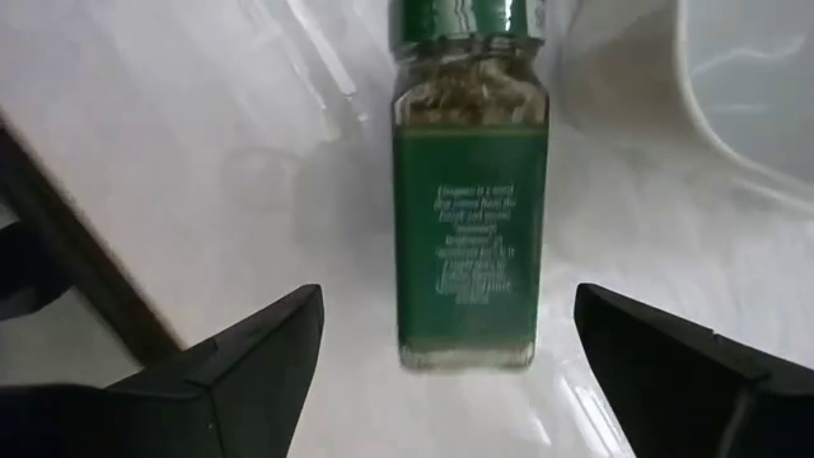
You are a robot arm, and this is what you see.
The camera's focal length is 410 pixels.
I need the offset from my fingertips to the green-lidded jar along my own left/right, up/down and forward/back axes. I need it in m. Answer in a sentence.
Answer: The gripper-frame move from the fingertips to the green-lidded jar is 0.003 m right, 0.049 m up and 0.004 m forward.
